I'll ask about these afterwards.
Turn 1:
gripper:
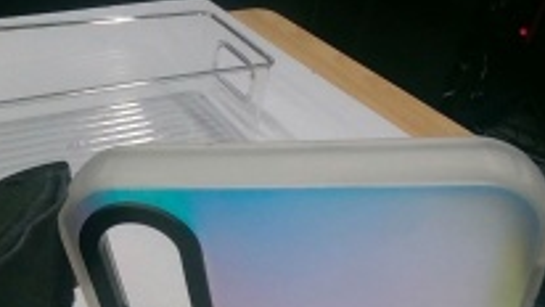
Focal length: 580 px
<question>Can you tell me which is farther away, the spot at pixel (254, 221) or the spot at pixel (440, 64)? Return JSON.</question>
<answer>{"result": "spot at pixel (440, 64)"}</answer>
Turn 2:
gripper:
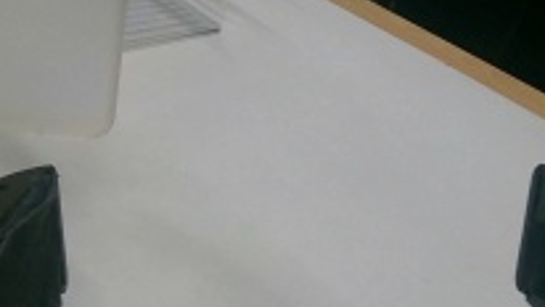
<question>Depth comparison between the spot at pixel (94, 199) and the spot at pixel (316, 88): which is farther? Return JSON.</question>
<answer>{"result": "spot at pixel (316, 88)"}</answer>
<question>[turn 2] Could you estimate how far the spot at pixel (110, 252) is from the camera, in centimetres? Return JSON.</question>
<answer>{"result_cm": 22.8}</answer>
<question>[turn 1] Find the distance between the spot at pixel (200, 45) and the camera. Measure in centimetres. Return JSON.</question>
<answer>{"result_cm": 48.3}</answer>
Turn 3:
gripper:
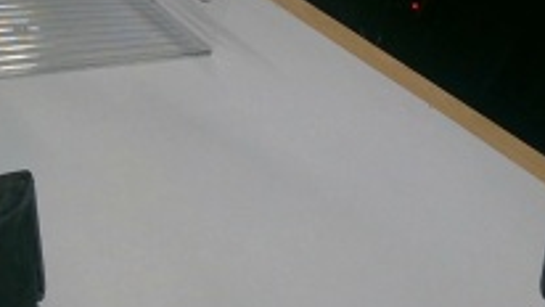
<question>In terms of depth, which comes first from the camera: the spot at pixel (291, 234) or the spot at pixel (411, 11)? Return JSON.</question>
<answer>{"result": "spot at pixel (291, 234)"}</answer>
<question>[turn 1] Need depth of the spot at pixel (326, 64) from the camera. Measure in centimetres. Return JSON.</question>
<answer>{"result_cm": 63.1}</answer>
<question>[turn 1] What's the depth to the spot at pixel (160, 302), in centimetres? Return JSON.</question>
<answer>{"result_cm": 30.0}</answer>
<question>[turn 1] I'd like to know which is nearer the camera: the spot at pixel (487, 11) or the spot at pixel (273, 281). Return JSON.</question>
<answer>{"result": "spot at pixel (273, 281)"}</answer>
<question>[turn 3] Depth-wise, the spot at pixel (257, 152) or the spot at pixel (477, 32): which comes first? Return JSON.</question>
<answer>{"result": "spot at pixel (257, 152)"}</answer>
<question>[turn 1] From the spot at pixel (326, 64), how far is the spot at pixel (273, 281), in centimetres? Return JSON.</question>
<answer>{"result_cm": 56.5}</answer>
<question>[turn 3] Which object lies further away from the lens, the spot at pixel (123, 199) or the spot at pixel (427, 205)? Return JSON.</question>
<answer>{"result": "spot at pixel (427, 205)"}</answer>
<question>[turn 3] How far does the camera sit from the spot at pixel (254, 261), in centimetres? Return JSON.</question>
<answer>{"result_cm": 26.1}</answer>
